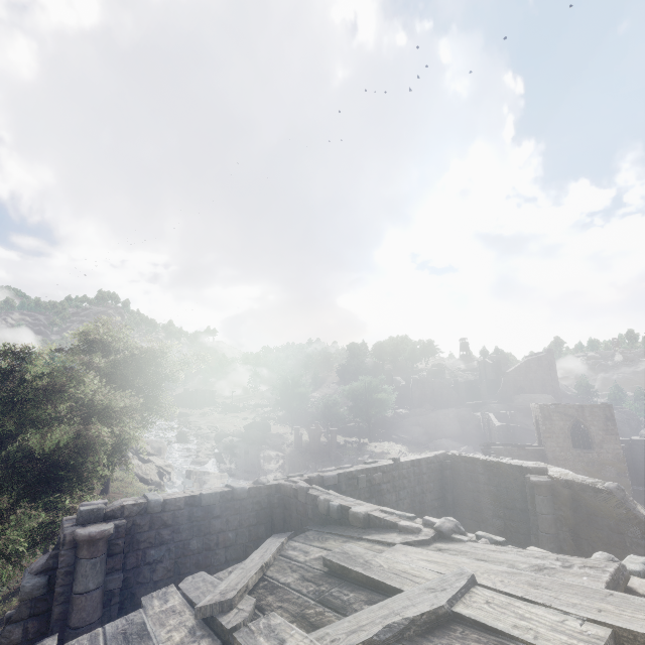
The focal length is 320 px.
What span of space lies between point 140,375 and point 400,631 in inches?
904

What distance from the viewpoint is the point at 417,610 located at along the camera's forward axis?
406 centimetres

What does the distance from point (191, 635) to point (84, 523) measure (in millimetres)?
4817

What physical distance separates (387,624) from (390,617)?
0.14 meters

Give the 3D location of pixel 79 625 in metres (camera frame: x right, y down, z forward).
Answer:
(-5.41, 6.73, 7.17)

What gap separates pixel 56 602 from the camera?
7234mm

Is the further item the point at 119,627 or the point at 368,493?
the point at 368,493

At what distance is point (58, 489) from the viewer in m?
11.8

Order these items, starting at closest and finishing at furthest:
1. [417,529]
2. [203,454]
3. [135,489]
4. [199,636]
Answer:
[199,636] → [417,529] → [135,489] → [203,454]

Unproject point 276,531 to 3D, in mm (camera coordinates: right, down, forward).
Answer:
(-1497, 6829, 10531)

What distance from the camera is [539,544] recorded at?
41.5 feet

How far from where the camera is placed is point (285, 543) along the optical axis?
839cm

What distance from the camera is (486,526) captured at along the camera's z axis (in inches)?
577

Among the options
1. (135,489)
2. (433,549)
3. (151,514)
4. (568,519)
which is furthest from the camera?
(135,489)

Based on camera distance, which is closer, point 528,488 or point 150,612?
point 150,612

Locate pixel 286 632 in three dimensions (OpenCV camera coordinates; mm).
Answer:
(-470, 4073, 4238)

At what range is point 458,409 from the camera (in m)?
68.6

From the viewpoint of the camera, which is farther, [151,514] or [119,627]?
[151,514]

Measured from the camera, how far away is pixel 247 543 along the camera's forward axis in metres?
10.2

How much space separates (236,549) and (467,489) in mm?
11231

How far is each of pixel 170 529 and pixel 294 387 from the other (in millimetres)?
66115

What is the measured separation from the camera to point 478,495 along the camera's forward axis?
15.2 meters

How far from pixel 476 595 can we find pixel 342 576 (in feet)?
8.29
